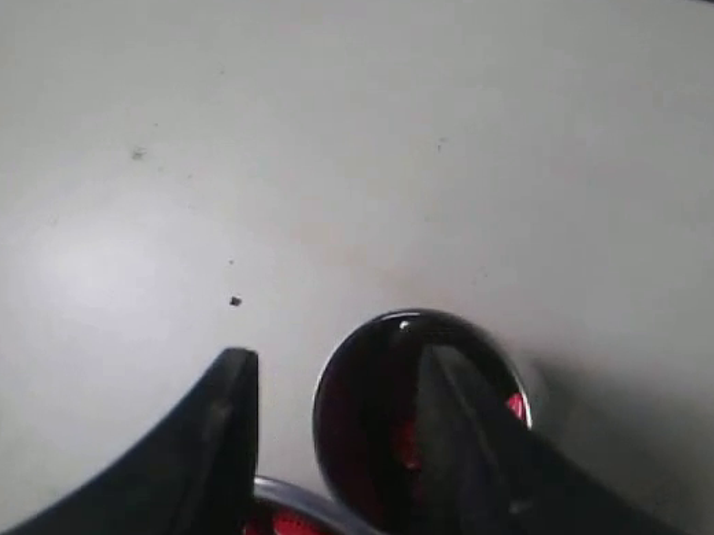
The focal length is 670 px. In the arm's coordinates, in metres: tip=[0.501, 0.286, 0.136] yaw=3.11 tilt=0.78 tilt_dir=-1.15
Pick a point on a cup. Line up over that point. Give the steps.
Cup: pixel (365, 395)
Spot straight below the gripper: (498, 425)
Error right in the image: about -0.034 m
Error up in the image: about 0.008 m
Image right, in the arm's axes = (cos(yaw), sin(yaw)) = (cos(3.11), sin(3.11)) = (-1.000, 0.032)
Image up, in the arm's axes = (-sin(yaw), cos(yaw)) = (-0.032, -1.000)
Move = error right * image right + error up * image up = -0.034 * (-1.000, 0.032) + 0.008 * (-0.032, -1.000) = (0.034, -0.009) m
Goal = tip + move = (0.501, 0.286) + (0.034, -0.009) = (0.535, 0.277) m
Length of the move = sqrt(0.034^2 + (-0.009)^2) = 0.035 m
Lined up before the move (within 0.02 m)? 0.035 >= 0.02, so no
